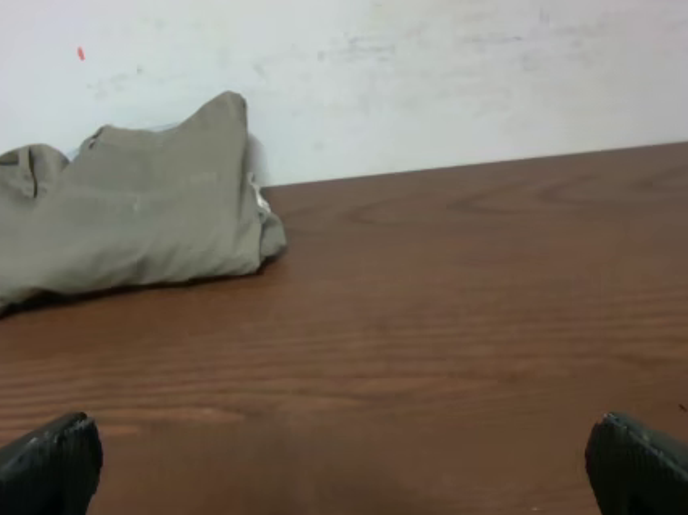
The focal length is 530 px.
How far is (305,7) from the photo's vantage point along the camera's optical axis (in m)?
0.52

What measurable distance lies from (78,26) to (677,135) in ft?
2.25

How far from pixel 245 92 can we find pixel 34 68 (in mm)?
212

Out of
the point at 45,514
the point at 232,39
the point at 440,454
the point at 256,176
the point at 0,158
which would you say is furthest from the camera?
the point at 256,176

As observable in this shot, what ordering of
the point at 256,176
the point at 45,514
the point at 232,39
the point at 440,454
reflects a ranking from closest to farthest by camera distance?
1. the point at 45,514
2. the point at 440,454
3. the point at 232,39
4. the point at 256,176

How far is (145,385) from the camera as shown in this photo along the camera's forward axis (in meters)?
0.35

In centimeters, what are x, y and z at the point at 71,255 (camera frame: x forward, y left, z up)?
(41.0, 21.3, 0.2)

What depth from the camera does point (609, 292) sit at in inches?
15.69

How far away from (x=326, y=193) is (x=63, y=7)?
12.47 inches

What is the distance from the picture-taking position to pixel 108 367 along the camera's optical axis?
1.229ft

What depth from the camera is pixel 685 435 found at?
28.5cm

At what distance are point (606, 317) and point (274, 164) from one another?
15.11 inches

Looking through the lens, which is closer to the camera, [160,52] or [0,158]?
[0,158]

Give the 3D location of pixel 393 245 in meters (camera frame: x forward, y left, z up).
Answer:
(0.484, -0.046, 0.011)

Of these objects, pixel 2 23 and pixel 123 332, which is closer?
pixel 123 332

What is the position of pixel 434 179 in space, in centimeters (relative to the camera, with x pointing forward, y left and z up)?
(59.8, -10.3, 8.9)

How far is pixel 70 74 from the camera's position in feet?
1.76

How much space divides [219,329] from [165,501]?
14.4 centimetres

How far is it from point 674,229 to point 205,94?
0.48m

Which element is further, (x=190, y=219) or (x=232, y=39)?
(x=232, y=39)

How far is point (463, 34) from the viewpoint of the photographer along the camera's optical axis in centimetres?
55.0

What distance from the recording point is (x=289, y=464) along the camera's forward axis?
0.29 m

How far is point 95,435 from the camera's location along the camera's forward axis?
97 millimetres
